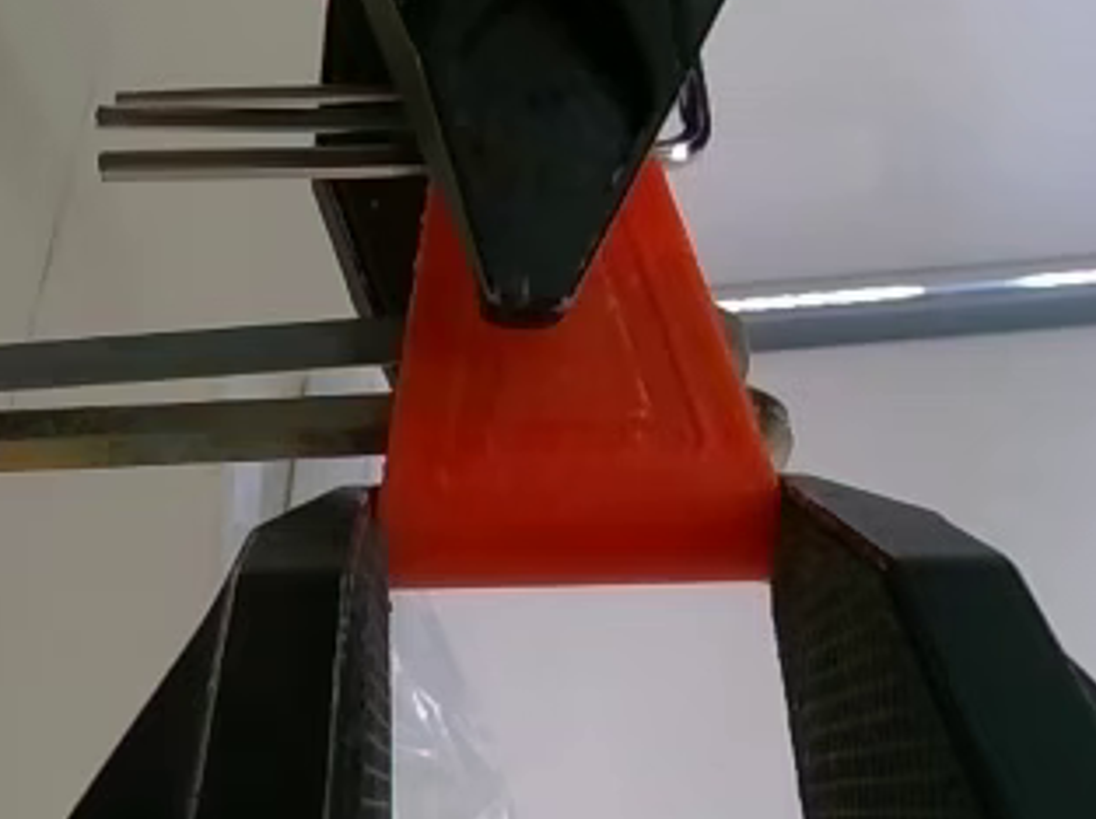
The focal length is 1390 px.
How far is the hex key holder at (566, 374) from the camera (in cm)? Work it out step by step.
Actual size ≈ 2.4 cm
Edges: (397, 378), (737, 371)
Size in pixels = √((737 - 397)² + (378 - 371)²) = 340 px
Depth = focal length · actual size / size in pixels = 1390 · 2.4 / 340 = 9.8 cm
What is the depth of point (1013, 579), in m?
0.075
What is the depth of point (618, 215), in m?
0.103
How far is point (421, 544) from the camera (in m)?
0.095
